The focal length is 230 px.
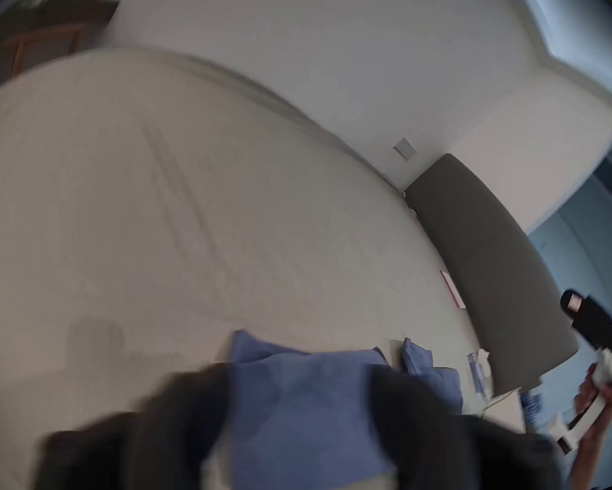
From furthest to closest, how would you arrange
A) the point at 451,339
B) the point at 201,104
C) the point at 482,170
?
1. the point at 482,170
2. the point at 451,339
3. the point at 201,104

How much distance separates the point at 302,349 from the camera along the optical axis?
23.1cm

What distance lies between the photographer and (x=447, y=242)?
119.2 centimetres

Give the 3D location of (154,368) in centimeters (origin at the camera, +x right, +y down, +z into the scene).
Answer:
(-11.7, 9.1, 12.8)

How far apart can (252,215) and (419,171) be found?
1.642 meters

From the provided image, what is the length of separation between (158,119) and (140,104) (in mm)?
76

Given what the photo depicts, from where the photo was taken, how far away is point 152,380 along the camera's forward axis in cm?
12.2

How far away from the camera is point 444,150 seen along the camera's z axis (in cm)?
141.4

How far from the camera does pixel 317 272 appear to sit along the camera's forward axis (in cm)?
33.5

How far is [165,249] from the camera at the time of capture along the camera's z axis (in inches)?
7.90

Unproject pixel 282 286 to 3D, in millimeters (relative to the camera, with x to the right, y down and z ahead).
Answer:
(-29, 50, 273)

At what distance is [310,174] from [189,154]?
0.325 metres

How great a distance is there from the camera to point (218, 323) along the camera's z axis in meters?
0.189

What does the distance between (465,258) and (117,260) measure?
1.401 metres

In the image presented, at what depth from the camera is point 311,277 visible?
32.0cm

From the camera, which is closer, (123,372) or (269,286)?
(123,372)

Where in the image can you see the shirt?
[304, 437]

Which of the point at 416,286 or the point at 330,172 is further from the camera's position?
the point at 330,172
